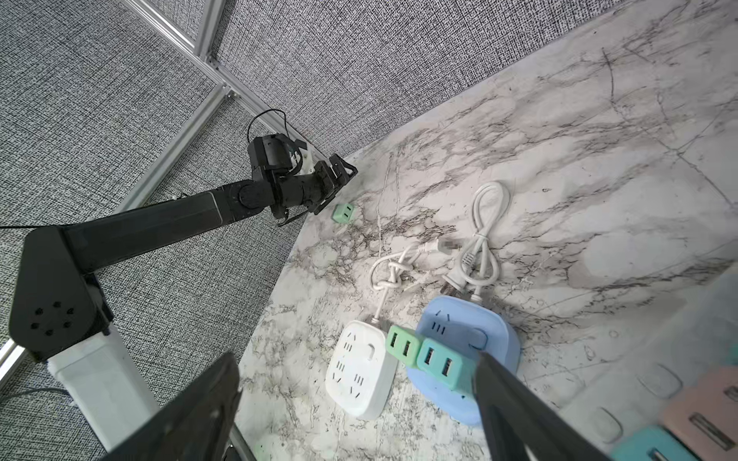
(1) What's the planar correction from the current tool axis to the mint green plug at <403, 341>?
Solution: Shift 4.2 cm right and 12.3 cm down.
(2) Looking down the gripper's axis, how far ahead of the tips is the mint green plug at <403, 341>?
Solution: 11.7 cm from the fingertips.
